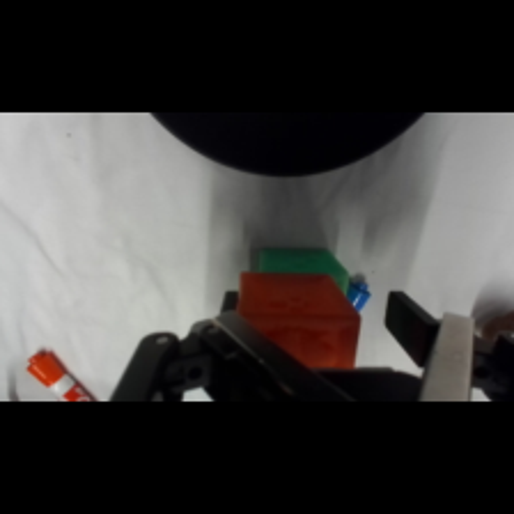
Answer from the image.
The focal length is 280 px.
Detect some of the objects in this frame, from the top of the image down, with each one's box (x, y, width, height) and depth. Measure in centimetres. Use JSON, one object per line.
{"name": "green block", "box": [259, 250, 90, 46], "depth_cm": 18.9}
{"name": "red block", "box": [239, 273, 121, 96], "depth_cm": 11.8}
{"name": "blue object", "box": [346, 282, 26, 30], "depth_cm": 21.4}
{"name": "orange marker", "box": [28, 353, 66, 49], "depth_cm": 23.6}

